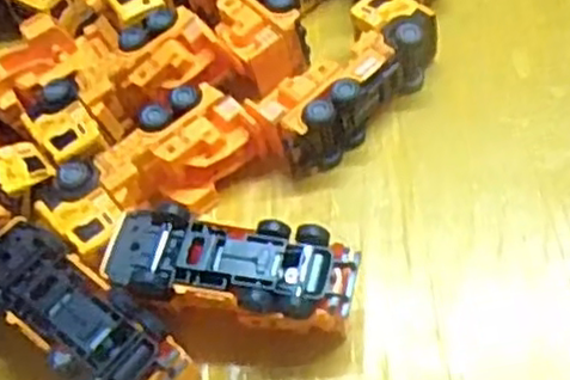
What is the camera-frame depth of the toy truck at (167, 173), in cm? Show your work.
Edges: (66, 239), (249, 114)
Actual span across the line of sight: about 10.6 cm
Span in pixels = sqrt((249 - 66)^2 + (239 - 114)^2) = 222 px
Focal length: about 810 px
Distance = focal length * actual span / span in pixels = 810 * 10.6 / 222 = 38.7 cm
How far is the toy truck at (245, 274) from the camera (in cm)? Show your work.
Edges: (107, 245), (356, 284)
Actual span across the line of sight: about 11.0 cm
Span in pixels = sqrt((356 - 107)^2 + (284 - 245)^2) = 252 px
Distance = focal length * actual span / span in pixels = 810 * 11.0 / 252 = 35.4 cm
